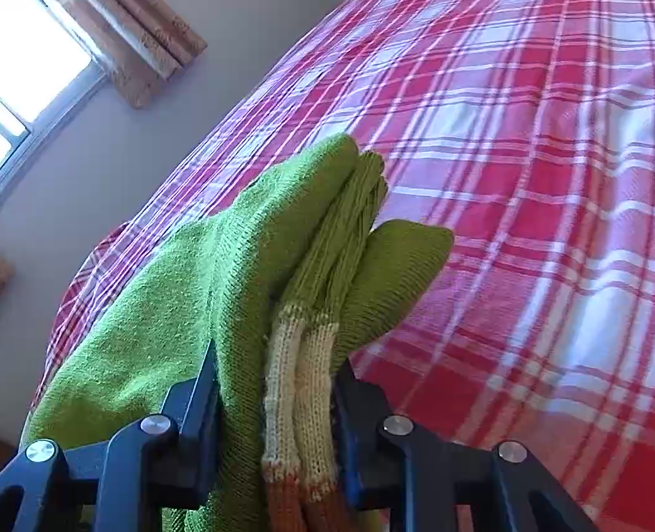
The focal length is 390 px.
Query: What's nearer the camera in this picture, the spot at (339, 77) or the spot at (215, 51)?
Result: the spot at (339, 77)
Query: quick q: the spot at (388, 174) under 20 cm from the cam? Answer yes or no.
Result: no
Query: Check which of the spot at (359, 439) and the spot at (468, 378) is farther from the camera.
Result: the spot at (468, 378)
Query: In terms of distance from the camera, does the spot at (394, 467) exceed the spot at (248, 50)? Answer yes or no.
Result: no
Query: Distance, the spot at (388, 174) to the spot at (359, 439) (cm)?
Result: 27.2 cm
